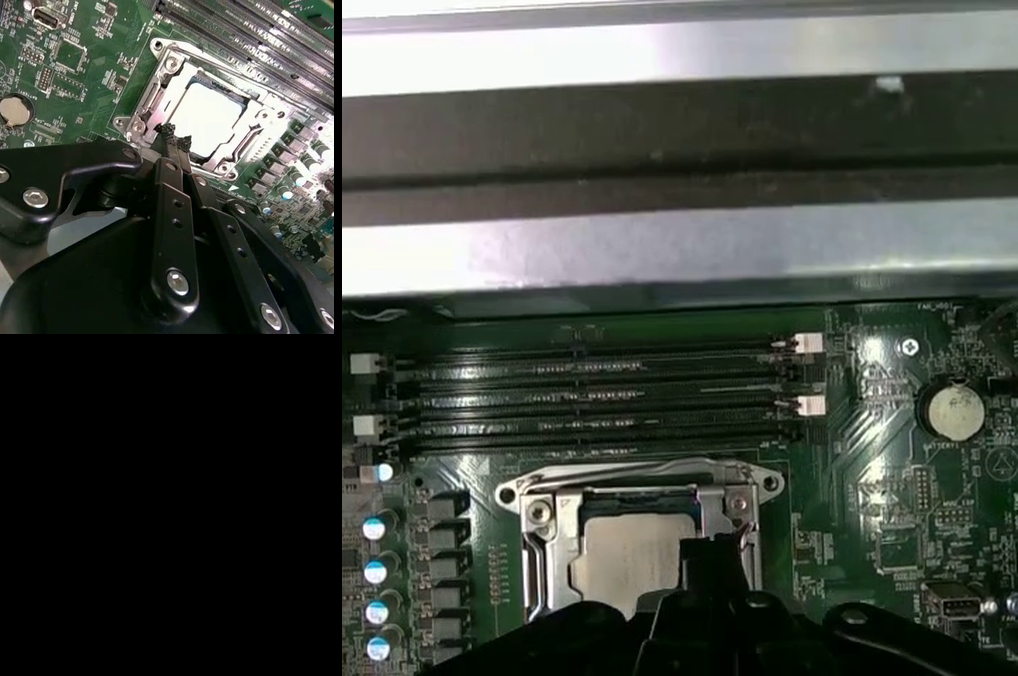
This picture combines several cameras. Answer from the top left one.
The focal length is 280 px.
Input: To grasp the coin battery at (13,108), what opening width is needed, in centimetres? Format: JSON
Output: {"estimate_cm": 2.3}
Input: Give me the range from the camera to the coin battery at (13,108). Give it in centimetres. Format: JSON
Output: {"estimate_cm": 18.1}
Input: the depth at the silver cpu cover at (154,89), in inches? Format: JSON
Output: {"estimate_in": 6.8}
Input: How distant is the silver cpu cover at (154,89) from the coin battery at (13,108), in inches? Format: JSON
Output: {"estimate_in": 3.7}
